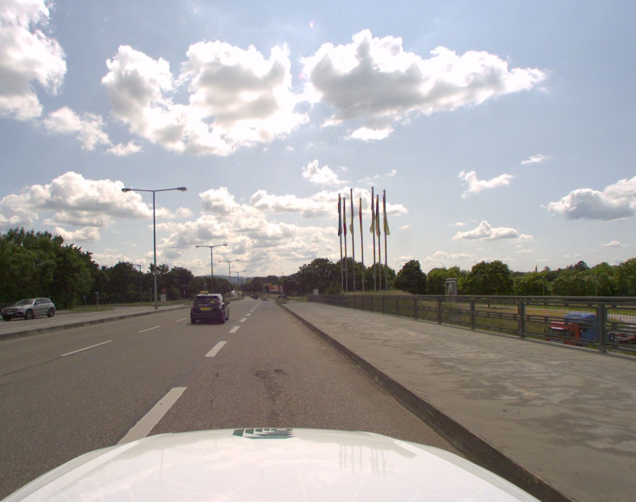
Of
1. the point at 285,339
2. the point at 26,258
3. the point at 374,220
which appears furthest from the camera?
the point at 374,220

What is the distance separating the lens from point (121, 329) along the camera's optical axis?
1377 centimetres

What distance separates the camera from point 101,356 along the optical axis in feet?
25.3

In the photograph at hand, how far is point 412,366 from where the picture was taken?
6344 millimetres

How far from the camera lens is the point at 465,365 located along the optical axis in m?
6.43

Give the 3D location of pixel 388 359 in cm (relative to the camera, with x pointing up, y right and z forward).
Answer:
(-205, 129, 710)

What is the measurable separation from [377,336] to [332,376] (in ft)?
13.7

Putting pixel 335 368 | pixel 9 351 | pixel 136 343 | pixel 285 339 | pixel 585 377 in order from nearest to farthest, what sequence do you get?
pixel 585 377 < pixel 335 368 < pixel 9 351 < pixel 136 343 < pixel 285 339

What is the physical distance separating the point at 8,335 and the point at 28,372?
663cm

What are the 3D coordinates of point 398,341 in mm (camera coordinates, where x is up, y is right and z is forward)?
(-2239, 1921, 9274)

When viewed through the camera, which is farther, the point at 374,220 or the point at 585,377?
the point at 374,220

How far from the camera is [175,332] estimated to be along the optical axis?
13009 mm

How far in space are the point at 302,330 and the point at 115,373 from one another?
8789 millimetres

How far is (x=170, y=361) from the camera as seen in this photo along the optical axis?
731 centimetres

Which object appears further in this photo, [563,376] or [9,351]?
[9,351]

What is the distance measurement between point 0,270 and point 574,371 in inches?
1654

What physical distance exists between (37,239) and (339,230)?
50.0m

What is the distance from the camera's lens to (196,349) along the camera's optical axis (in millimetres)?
8929

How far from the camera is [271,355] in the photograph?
836cm

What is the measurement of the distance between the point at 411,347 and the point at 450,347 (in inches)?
32.0

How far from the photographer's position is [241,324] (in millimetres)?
17324

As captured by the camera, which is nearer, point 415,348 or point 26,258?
point 415,348

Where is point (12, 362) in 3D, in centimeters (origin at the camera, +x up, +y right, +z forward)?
(-233, -651, 664)
